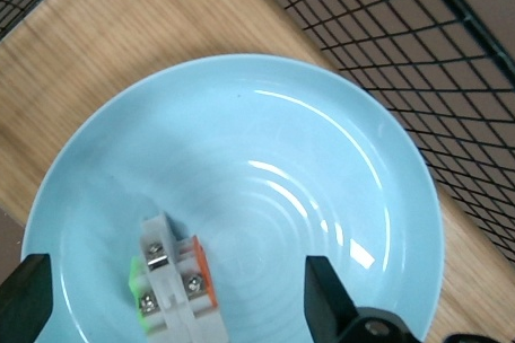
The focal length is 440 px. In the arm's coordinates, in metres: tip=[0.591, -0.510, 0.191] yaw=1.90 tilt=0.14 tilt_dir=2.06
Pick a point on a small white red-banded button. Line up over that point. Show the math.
Small white red-banded button: at (177, 302)
Going straight down, the gripper lands at: (176, 270)
Gap right in the picture ≈ 0.000 m
Gap up in the picture ≈ -0.012 m
Picture right, in the arm's axes = (cos(yaw), sin(yaw)) = (cos(1.90), sin(1.90)) = (-0.323, 0.946)
Picture up, in the arm's axes = (-sin(yaw), cos(yaw)) = (-0.946, -0.323)
Move = gap right * picture right + gap up * picture up = 0.000 * (-0.323, 0.946) + (-0.012) * (-0.946, -0.323) = (0.011, 0.004) m
Target = tip + move = (0.591, -0.510) + (0.011, 0.004) = (0.602, -0.506) m
Distance to move = sqrt(0.011^2 + 0.004^2) = 0.012 m
Lined up before moving (within 0.02 m)? 0.012 < 0.02, so yes
